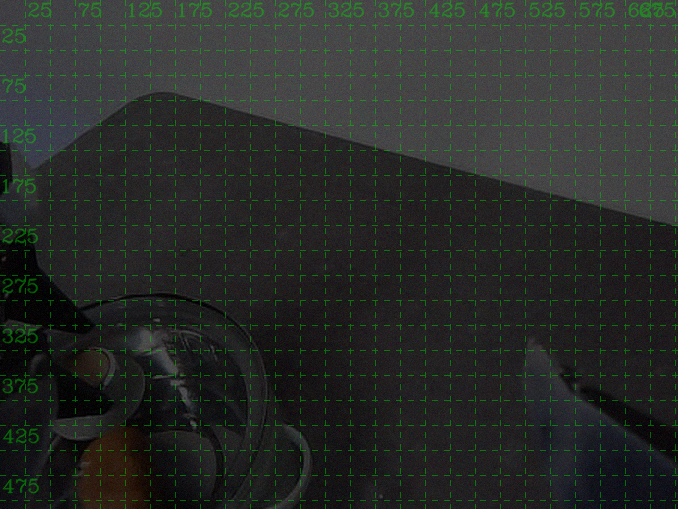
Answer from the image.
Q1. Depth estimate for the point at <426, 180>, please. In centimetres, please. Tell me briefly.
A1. About 80.8 centimetres from the camera.

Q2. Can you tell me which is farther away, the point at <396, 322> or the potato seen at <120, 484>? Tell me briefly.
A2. The point at <396, 322>, I'd say.

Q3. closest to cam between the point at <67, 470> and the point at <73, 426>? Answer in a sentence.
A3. That would be the point at <73, 426>.

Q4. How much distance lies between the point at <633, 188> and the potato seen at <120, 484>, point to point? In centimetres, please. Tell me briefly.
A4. About 54.4 centimetres.

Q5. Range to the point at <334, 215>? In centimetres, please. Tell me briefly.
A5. Around 77.0 centimetres.

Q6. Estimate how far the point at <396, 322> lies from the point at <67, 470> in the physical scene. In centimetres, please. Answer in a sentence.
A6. I'd say 31.2 centimetres.

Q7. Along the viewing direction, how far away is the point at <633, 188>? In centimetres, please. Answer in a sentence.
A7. That's 69.1 centimetres.

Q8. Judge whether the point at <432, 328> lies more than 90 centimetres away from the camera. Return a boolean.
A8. false

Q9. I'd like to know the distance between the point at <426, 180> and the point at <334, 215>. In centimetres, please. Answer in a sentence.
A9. It comes to 12.3 centimetres.

